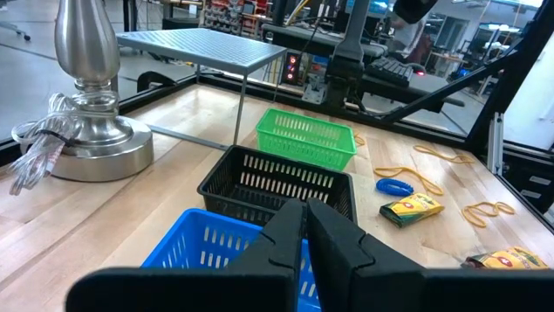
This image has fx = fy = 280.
Input: Could you estimate how far the spot at pixel column 485, row 238 is from the camera? Roughly is fine.
Output: About 15 in from the camera.
Input: Pick the farther one: the spot at pixel column 88, row 217 or the spot at pixel column 49, row 53.
Output: The spot at pixel column 49, row 53 is the more distant one.
Input: need distance the spot at pixel column 49, row 53 to the spot at pixel column 393, row 70
Roughly is fine.
Output: approx 172 in
Input: Report the depth value at the spot at pixel column 168, row 16. Roughly is fine.
Output: Estimated at 177 in.
Input: please estimate depth for the spot at pixel column 58, row 72
Roughly is fine.
Output: I'd say 123 in.
